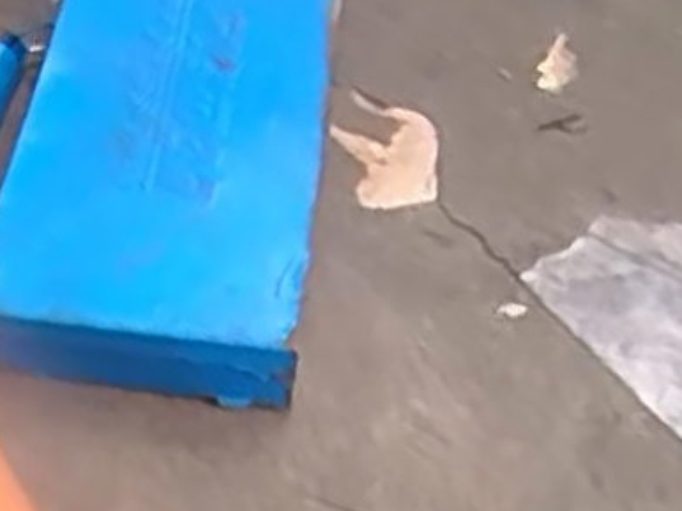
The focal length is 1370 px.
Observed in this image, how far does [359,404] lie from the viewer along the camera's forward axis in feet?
2.096

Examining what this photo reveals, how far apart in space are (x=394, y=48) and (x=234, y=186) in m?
0.184

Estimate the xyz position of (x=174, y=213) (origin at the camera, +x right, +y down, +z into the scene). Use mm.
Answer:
(-78, -20, 642)

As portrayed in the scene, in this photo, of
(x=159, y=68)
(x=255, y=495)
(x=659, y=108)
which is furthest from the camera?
(x=659, y=108)

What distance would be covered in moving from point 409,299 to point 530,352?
0.203ft

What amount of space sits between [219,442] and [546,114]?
10.71 inches

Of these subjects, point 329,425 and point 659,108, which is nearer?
point 329,425

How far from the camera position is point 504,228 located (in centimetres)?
70.5

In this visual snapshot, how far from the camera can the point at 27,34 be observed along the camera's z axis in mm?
764

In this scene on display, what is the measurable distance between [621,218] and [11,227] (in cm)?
30.4

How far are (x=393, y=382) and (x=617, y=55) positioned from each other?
27.4cm

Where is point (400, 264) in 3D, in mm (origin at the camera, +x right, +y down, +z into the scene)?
(28, 4, 690)

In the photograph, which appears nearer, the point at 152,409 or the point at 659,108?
the point at 152,409

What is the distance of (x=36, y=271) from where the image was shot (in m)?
0.609

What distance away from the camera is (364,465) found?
620 millimetres

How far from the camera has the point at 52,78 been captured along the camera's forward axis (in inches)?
27.76

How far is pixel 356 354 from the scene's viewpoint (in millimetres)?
656

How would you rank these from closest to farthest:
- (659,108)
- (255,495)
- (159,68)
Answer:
(255,495), (159,68), (659,108)

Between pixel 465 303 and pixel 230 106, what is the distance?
0.149 meters

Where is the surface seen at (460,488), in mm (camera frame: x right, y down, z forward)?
(50, 100, 613)

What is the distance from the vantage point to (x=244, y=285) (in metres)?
0.619

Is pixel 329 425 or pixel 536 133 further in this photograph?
pixel 536 133

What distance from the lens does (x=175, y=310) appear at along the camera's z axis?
1.952 ft
